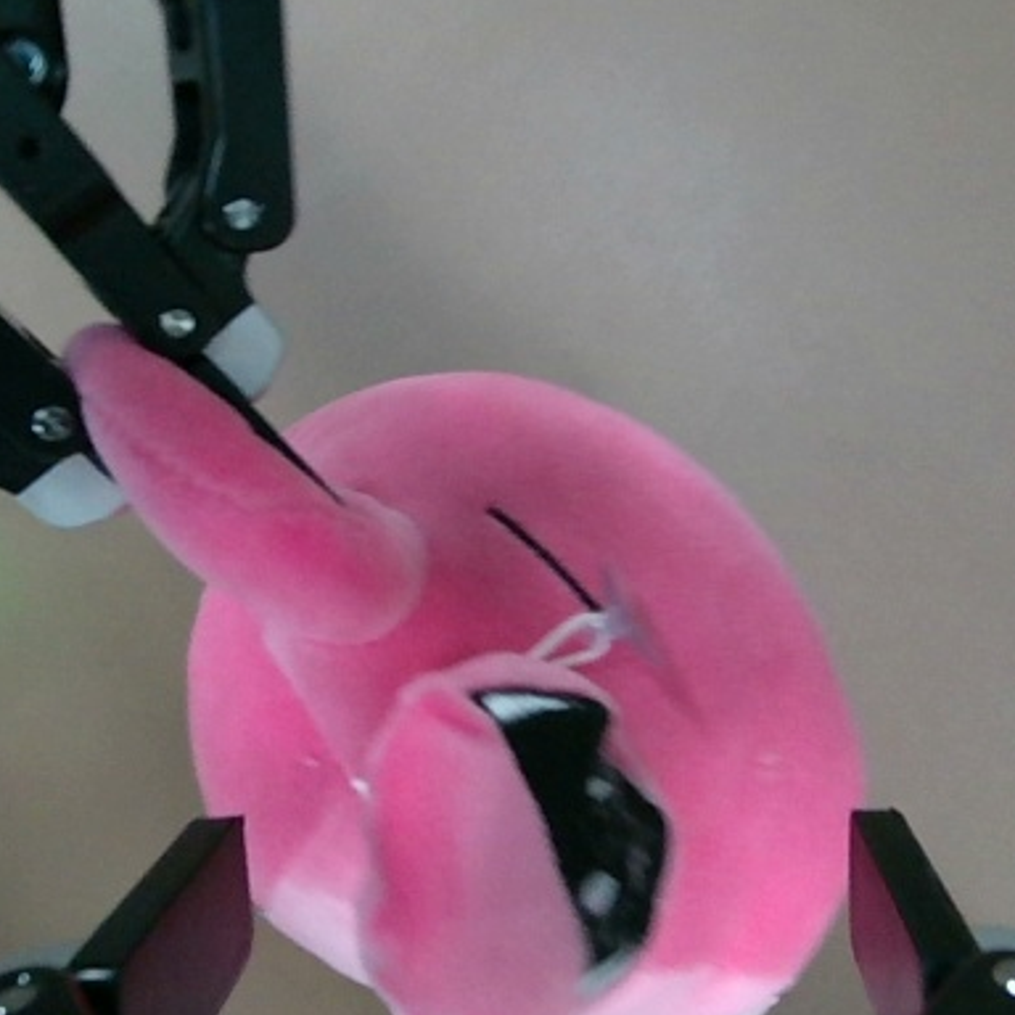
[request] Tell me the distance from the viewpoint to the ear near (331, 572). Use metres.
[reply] 0.176 m
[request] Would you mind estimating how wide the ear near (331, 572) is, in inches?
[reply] 0.9 in
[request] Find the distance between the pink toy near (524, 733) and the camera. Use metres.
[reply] 0.171 m
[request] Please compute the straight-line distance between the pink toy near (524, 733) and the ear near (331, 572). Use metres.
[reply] 0.043 m
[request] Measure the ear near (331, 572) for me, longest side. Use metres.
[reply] 0.064 m
